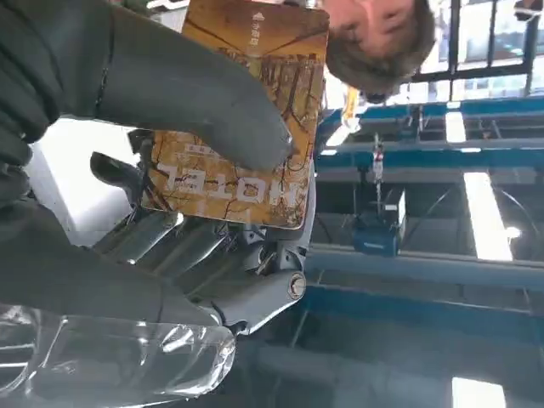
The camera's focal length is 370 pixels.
* **the spot at (363, 152) observed depth:** 3.97 metres.
* **measured distance the spot at (512, 300) to the spot at (457, 311):** 0.55 metres.
* **nearest pick (the spot at (499, 155), the spot at (501, 348)):** The spot at (501, 348).
* **the spot at (432, 151) or the spot at (512, 300) farther away:** The spot at (432, 151).
* **the spot at (388, 236) distance to camera:** 2.14 metres.
* **real distance the spot at (501, 348) to the spot at (363, 152):** 2.47 metres.
